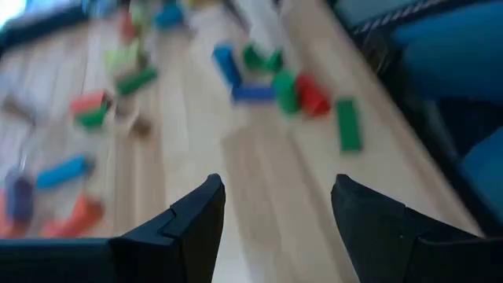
Vertical direction from the gripper's centerline to the blue block at (222, 52) in wrist view: up
remaining end effector advance to the blue block at (222, 52): 11.1 inches
lateral gap from the jaws to the blue block at (222, 52): left: 2.2 inches
